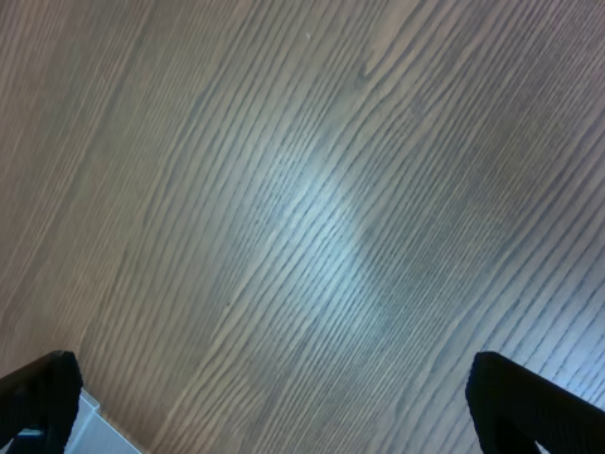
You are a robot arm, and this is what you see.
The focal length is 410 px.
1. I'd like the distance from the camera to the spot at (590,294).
That's 311 mm.
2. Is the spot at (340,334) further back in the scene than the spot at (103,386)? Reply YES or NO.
NO
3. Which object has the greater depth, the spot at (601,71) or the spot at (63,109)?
I'd go with the spot at (63,109).
